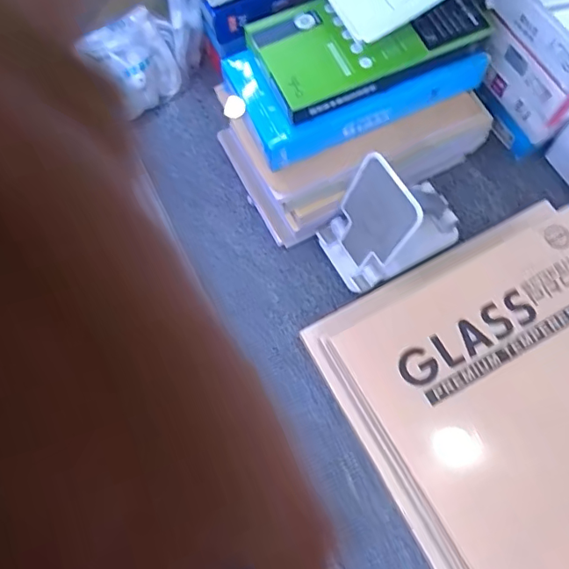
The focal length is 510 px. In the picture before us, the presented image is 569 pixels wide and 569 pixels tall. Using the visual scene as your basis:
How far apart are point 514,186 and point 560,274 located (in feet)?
0.471

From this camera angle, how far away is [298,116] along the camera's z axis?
0.390 meters

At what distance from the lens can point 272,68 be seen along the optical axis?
39.7 centimetres

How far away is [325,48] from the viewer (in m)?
0.391

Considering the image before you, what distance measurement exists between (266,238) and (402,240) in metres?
0.132

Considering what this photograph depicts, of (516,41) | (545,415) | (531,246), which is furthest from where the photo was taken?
(516,41)

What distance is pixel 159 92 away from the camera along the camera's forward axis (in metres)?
0.492

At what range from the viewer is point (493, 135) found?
18.50 inches

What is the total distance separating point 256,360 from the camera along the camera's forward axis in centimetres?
41.7

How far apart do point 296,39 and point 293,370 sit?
26.0 cm

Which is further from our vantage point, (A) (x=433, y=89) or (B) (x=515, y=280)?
(A) (x=433, y=89)

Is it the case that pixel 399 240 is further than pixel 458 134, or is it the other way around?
pixel 458 134

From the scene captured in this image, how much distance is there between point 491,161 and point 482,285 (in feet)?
0.575

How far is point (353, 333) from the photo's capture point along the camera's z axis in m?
0.349

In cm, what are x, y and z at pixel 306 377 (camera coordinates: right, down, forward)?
(1.8, 7.4, 40.7)

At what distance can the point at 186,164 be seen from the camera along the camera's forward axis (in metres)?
0.483

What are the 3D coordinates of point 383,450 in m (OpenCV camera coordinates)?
(0.067, 0.112, 0.346)

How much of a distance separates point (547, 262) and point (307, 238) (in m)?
0.189

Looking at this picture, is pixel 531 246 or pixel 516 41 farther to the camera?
pixel 516 41

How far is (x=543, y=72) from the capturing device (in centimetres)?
39.2

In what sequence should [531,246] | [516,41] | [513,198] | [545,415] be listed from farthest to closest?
[513,198], [516,41], [531,246], [545,415]

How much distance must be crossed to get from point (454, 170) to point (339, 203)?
0.421 ft

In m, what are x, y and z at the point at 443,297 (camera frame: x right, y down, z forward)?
(0.108, 0.009, 0.347)
